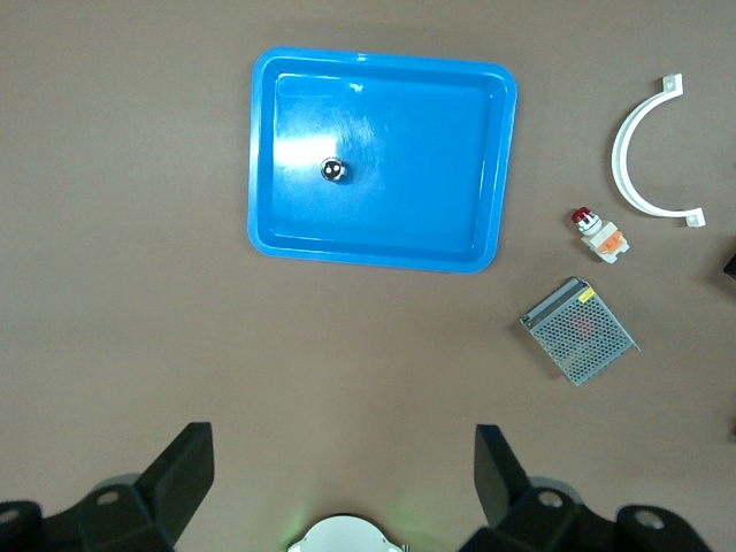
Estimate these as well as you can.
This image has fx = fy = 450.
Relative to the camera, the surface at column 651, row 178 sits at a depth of 60 cm.
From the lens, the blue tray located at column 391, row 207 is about 61 cm away.
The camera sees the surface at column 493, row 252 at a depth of 59 cm.
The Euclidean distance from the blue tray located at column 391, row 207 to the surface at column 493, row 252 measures 15 cm.
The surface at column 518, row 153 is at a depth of 59 cm.
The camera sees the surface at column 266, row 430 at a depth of 69 cm.
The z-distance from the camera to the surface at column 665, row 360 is 65 cm.
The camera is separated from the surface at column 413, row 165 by 60 cm.
